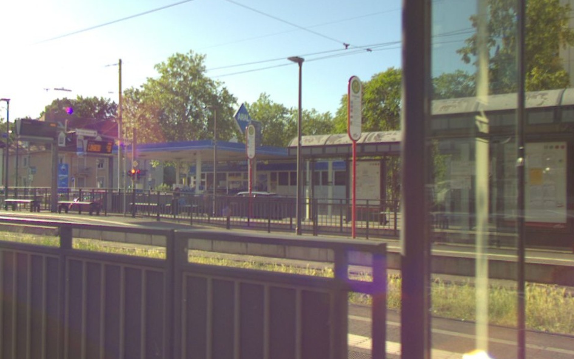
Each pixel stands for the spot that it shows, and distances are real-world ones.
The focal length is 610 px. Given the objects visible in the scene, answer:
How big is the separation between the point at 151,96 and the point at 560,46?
44.6 meters

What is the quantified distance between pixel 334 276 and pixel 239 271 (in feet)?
5.79

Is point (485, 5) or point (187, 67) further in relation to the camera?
point (187, 67)

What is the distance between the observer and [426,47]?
1910 mm

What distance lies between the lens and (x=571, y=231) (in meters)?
13.2

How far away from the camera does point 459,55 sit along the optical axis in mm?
42137

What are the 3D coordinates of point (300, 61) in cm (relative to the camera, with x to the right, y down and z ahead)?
(29, -303, 1628)

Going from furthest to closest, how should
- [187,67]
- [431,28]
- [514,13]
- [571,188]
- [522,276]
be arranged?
[187,67] > [571,188] > [522,276] > [514,13] > [431,28]

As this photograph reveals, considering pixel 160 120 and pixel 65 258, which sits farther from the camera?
pixel 160 120

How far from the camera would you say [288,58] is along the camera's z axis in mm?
16062

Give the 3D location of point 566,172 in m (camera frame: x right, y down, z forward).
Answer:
(5.43, -0.15, 13.36)

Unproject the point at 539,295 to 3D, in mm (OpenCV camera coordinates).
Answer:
(3545, 1629, 9621)

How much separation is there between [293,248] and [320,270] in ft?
5.69

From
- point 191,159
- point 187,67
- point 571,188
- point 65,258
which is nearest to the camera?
point 65,258

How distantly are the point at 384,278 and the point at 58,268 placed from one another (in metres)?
5.81

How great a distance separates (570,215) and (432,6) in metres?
12.4

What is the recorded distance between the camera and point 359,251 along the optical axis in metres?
12.3

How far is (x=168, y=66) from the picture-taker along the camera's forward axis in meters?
71.2

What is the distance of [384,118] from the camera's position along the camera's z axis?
40.8m

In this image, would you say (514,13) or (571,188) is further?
(571,188)

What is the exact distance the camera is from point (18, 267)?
10.7 meters

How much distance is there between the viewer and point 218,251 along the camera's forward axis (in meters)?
14.1

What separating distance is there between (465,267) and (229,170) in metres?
47.8
